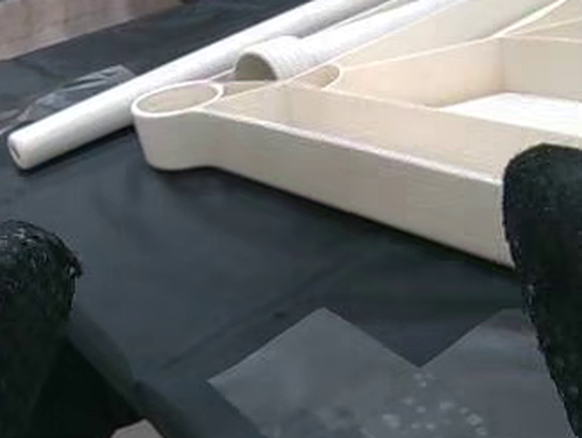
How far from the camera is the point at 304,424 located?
237 mm

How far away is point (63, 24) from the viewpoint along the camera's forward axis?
1.160m

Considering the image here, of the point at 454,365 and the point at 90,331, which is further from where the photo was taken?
the point at 90,331

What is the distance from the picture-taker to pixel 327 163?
1.081ft

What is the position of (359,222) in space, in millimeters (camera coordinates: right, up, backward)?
(31, -1, -340)

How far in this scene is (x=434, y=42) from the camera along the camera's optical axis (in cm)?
45.1

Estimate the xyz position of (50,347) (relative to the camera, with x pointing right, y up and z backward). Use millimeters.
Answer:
(-32, -17, -93)

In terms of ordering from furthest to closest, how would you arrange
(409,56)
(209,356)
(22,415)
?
(409,56), (209,356), (22,415)

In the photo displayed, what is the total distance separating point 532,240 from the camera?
9.3 cm

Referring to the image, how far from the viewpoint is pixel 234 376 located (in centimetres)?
26.2

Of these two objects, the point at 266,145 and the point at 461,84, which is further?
the point at 461,84

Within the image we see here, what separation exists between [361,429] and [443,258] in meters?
0.098

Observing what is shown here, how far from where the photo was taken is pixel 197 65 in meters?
0.503

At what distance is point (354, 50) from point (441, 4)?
9.8 centimetres

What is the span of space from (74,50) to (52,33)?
0.515 m

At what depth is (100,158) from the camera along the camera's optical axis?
0.457 m

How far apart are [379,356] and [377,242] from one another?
7.4cm

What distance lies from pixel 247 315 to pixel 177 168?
150 millimetres

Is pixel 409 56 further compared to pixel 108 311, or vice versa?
pixel 409 56

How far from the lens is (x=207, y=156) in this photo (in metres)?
0.395

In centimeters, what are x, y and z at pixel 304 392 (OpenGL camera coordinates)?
(0.4, -5.8, -25.0)

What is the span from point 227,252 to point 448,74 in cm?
16.9

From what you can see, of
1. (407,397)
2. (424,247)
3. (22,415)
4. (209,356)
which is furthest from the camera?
(424,247)
